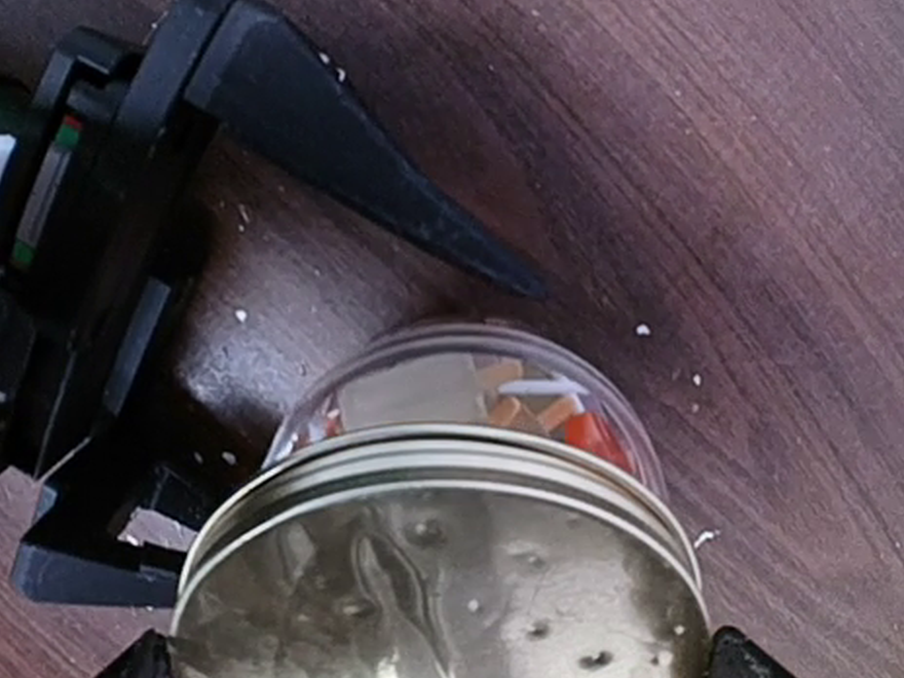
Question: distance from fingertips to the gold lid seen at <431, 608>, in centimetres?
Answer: approx. 2.1cm

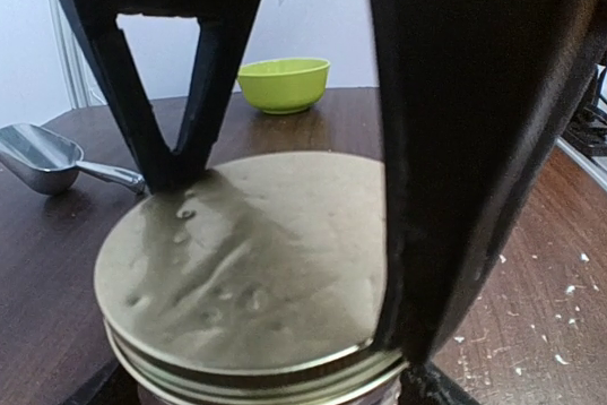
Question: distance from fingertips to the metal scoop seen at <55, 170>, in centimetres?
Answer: approx. 25.6cm

